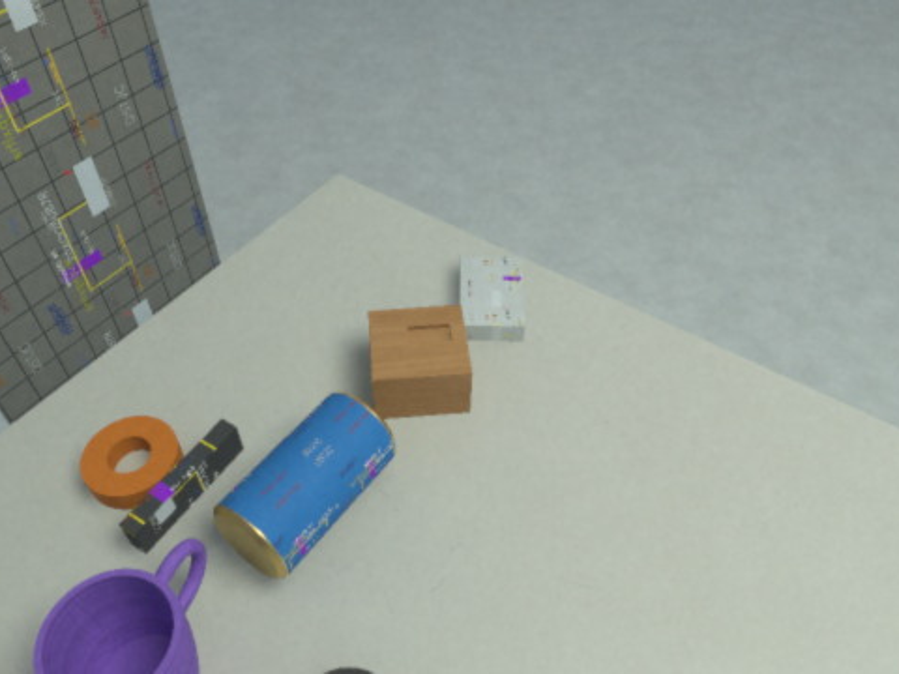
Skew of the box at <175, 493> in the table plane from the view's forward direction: 30 deg
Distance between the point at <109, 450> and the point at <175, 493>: 2.9in
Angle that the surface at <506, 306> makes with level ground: 0 deg
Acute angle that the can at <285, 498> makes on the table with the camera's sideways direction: 55 deg
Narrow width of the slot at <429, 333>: 0.7in
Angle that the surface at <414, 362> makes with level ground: 0 deg
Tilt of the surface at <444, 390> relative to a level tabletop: 90 deg
